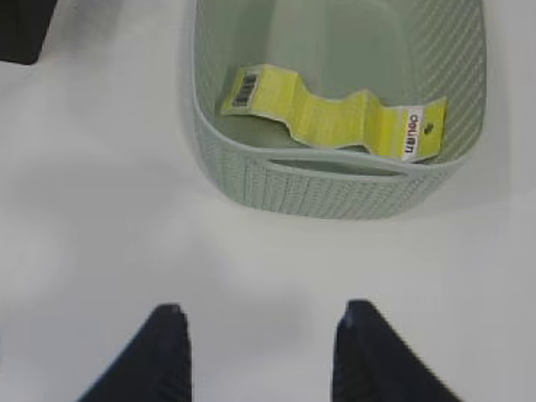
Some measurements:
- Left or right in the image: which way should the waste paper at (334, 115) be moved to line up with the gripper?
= left
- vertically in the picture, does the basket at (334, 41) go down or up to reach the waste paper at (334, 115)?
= down
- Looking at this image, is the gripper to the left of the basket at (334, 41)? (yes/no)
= yes
